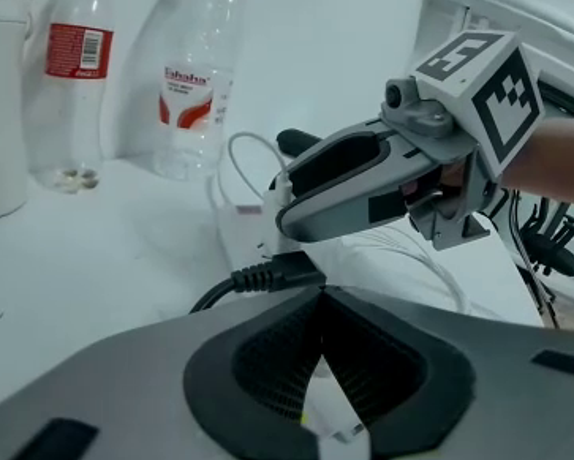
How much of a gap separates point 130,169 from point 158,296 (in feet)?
0.665

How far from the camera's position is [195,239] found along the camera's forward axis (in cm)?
24.0

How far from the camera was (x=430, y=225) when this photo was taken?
0.173 m

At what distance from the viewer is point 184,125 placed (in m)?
0.263

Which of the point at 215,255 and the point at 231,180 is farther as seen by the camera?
the point at 231,180

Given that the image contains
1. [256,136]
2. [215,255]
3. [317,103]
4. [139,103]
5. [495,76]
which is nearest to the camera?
[495,76]

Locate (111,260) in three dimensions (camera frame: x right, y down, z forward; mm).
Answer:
(-147, 31, 186)

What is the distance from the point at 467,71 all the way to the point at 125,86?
373 millimetres

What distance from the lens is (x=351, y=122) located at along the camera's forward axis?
1.094 m

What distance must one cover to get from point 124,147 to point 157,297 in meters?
0.246

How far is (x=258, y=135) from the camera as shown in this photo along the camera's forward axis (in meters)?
0.553

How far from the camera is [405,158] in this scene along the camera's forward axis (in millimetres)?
130

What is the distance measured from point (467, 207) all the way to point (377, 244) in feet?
0.559

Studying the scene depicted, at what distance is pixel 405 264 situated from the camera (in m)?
0.286

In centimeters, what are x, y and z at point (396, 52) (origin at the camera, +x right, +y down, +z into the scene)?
(68.3, -110.4, 113.4)

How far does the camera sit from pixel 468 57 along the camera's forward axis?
9.7cm

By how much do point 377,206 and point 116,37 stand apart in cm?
34.5

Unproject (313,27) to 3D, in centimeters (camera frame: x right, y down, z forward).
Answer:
(5.5, -50.8, 46.2)

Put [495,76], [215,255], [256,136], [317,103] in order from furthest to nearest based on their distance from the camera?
[317,103] > [256,136] > [215,255] > [495,76]

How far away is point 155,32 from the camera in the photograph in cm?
23.1

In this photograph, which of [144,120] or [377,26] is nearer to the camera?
[144,120]

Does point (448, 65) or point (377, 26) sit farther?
point (377, 26)

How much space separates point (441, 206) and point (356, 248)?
0.142m
